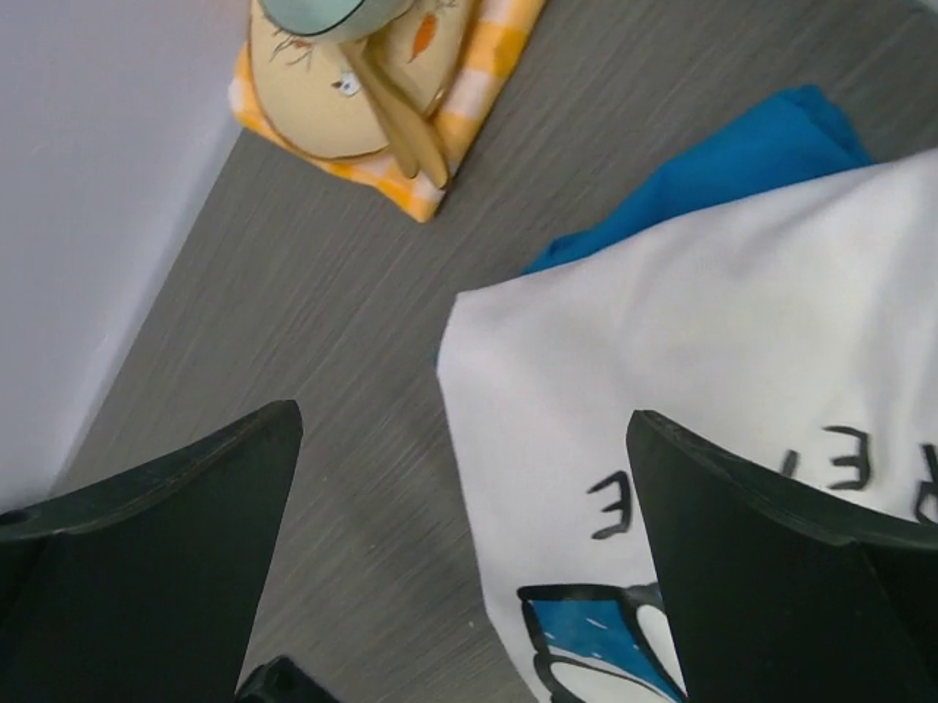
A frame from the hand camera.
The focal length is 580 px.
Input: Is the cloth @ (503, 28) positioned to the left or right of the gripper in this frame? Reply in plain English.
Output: Aligning the TCP with the cloth @ (503, 28) requires a shift to the right.
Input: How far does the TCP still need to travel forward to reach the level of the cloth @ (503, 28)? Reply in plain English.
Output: The approach depth from the fingertips to the cloth @ (503, 28) is about 24.5 centimetres.
